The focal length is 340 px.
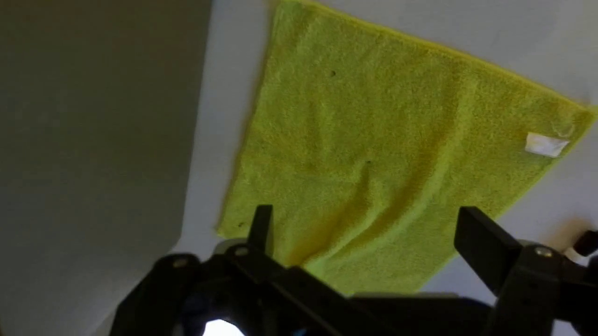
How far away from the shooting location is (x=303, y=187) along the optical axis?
1.462 ft

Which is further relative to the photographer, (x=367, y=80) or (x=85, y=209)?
(x=367, y=80)

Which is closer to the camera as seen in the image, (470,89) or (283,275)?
(283,275)

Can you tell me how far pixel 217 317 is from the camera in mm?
115

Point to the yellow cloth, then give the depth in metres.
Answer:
(373, 140), 0.384 metres

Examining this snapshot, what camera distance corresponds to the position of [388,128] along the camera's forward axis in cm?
37.3

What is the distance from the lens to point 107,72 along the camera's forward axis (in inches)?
10.08

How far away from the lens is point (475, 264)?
0.468 feet

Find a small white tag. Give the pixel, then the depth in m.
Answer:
(545,144), 0.330 m

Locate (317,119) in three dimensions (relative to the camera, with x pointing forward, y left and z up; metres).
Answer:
(0.394, -0.020, 0.058)

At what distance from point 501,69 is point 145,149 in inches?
13.80

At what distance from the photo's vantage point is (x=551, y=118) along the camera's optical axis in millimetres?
319

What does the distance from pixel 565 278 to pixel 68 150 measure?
289 mm

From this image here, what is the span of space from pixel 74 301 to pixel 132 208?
4.04 inches

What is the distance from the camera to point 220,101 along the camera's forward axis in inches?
16.73

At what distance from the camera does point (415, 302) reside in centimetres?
9.4

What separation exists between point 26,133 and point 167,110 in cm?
16.5

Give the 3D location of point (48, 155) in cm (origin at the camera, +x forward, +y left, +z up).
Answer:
(22.9, 16.9, 1.0)

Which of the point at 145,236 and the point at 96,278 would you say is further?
the point at 145,236
